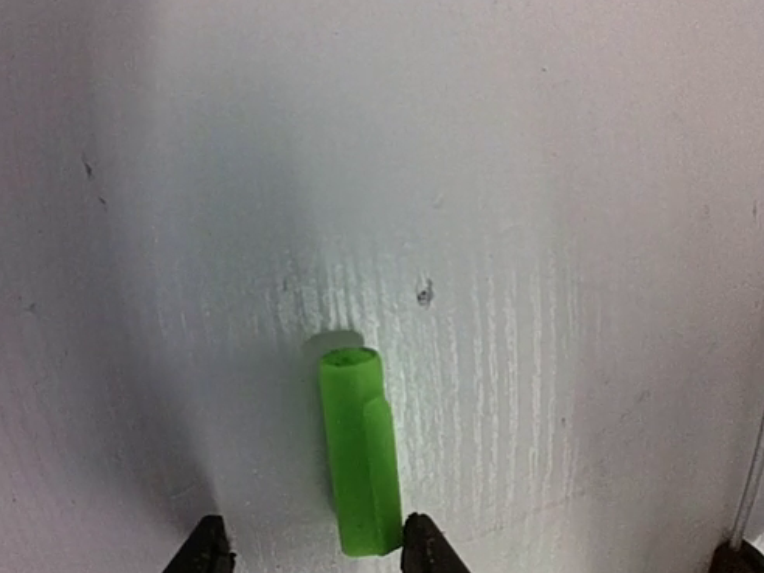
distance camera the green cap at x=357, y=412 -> Around 0.088 meters
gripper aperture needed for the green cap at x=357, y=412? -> Around 0.012 meters
